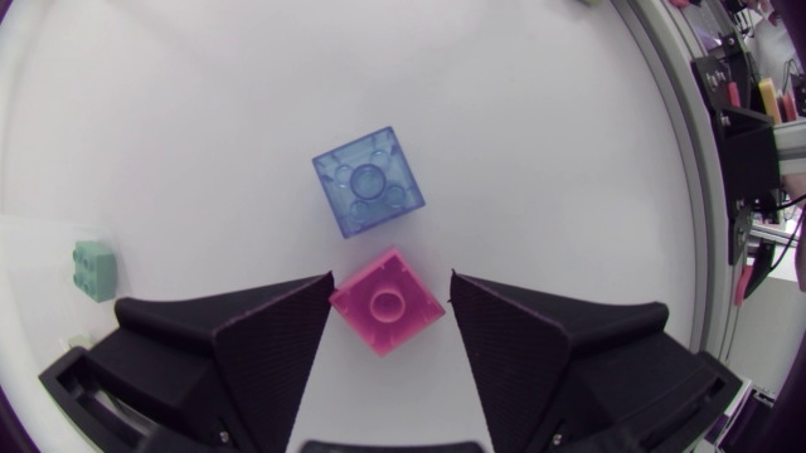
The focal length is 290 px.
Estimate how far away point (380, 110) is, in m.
0.122
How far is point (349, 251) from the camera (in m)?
0.121
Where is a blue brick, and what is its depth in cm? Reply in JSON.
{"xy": [368, 181], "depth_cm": 10.1}
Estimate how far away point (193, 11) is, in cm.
11.8
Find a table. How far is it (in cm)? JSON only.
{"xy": [542, 139], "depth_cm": 12.5}
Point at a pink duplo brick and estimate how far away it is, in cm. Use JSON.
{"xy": [387, 306], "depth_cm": 10.1}
